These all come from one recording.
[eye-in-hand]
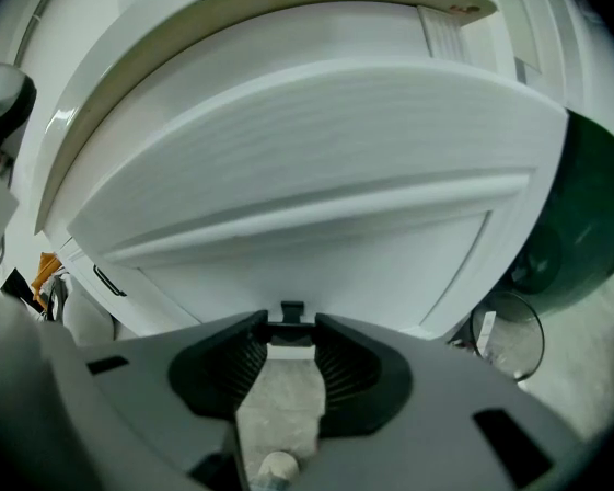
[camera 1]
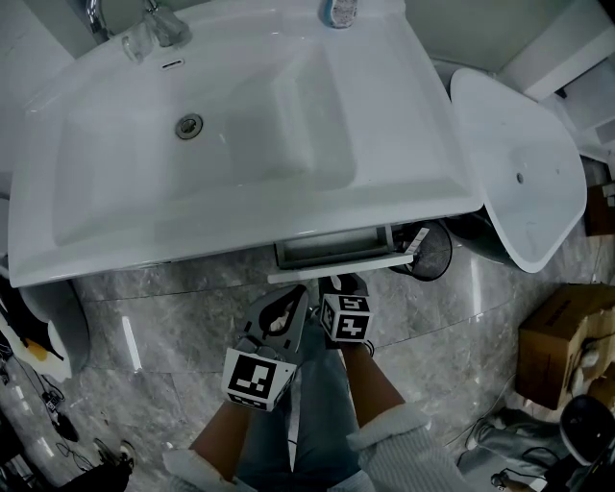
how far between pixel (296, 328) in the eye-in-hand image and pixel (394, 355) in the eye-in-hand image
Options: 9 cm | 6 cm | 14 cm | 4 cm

6 cm

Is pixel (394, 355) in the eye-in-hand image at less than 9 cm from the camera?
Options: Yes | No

Yes

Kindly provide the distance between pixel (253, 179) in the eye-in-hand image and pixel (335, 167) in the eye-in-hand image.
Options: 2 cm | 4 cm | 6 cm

4 cm

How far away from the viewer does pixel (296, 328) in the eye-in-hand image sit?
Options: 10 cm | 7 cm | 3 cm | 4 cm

10 cm

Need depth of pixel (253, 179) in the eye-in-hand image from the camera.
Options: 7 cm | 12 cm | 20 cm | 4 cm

7 cm

